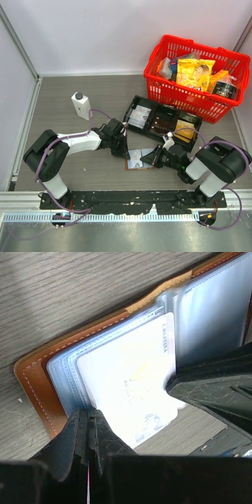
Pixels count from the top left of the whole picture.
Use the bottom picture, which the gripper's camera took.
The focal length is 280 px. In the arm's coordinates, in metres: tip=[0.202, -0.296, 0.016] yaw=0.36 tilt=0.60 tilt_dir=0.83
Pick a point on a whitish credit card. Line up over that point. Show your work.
Whitish credit card: pixel (131, 373)
Where the gripper would land: (79, 404)
Error right in the image ≈ 0.026 m
Error up in the image ≈ 0.018 m
Image right, in the arm's axes = (cos(yaw), sin(yaw)) = (cos(0.36), sin(0.36)) = (0.936, 0.352)
Image up, in the arm's axes = (-sin(yaw), cos(yaw)) = (-0.352, 0.936)
Move = error right * image right + error up * image up = 0.026 * (0.936, 0.352) + 0.018 * (-0.352, 0.936) = (0.018, 0.026) m
Target = tip + move = (0.202, -0.296) + (0.018, 0.026) = (0.220, -0.270) m
Length of the move = sqrt(0.018^2 + 0.026^2) = 0.032 m
Lined up before the move (within 0.02 m)? 0.032 >= 0.02, so no
